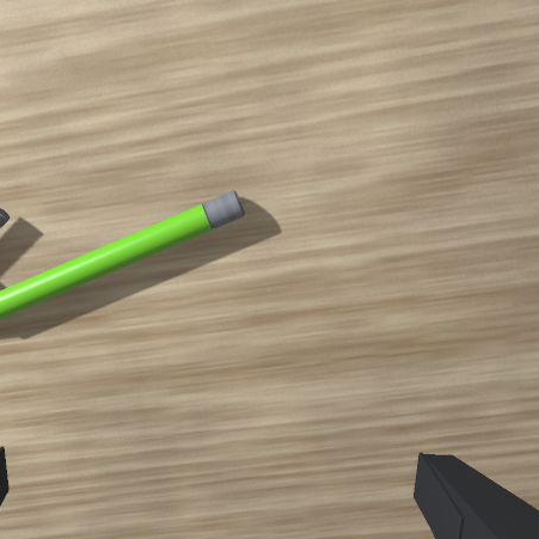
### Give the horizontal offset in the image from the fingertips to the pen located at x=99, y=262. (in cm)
Left: 4.2 cm

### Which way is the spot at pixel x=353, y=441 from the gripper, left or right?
Right

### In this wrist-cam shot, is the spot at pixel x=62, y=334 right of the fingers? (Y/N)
N

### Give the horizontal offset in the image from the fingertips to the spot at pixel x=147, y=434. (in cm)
Left: 2.6 cm

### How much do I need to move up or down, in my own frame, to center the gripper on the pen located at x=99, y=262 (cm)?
Up: 3.4 cm

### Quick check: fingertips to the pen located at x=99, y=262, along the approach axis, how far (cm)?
8.0 cm

